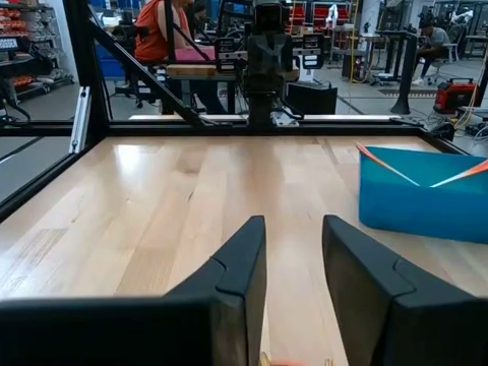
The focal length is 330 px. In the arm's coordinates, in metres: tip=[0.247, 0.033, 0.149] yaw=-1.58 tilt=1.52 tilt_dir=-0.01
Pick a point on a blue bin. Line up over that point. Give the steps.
Blue bin: pixel (471, 209)
Going straight down, the gripper lands: below the picture
Gap right in the picture ≈ 0.227 m
Gap up in the picture ≈ 0.237 m
Picture right, in the arm's axes = (cos(yaw), sin(yaw)) = (cos(-1.58), sin(-1.58)) = (-0.009, -1.000)
Picture up, in the arm's axes = (-sin(yaw), cos(yaw)) = (1.000, -0.009)
Move = gap right × picture right + gap up × picture up = 0.227 × (-0.009, -1.000) + 0.237 × (1.000, -0.009) = (0.235, -0.229) m
Target = tip + move = (0.247, 0.033) + (0.235, -0.229) = (0.482, -0.196) m
Length of the move = √(0.235² + (-0.229)²) = 0.328 m
Already lined up (within 0.02 m)? 0.328 ≥ 0.02, so no
